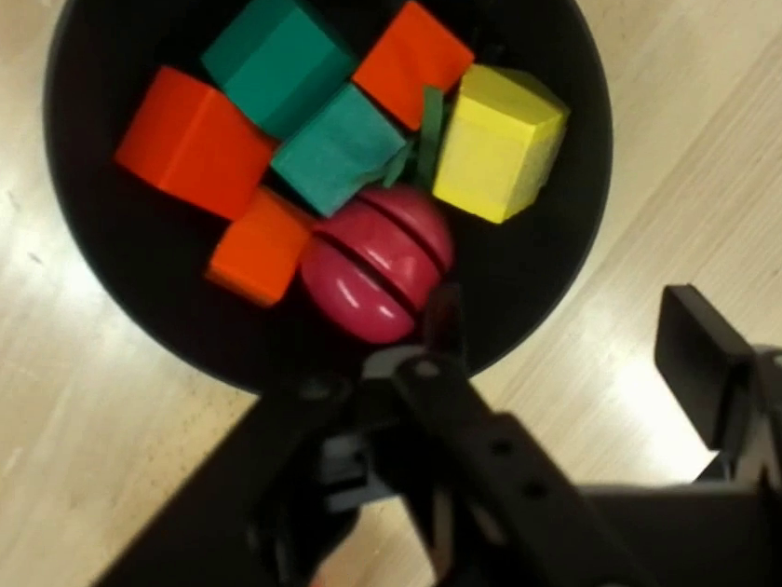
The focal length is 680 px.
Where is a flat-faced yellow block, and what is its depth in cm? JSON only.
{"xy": [506, 129], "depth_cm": 21.2}
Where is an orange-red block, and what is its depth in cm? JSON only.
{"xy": [195, 151], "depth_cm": 21.8}
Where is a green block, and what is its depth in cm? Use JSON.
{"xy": [278, 62], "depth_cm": 21.6}
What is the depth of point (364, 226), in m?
0.23
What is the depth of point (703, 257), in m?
0.31
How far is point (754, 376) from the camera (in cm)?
12.1
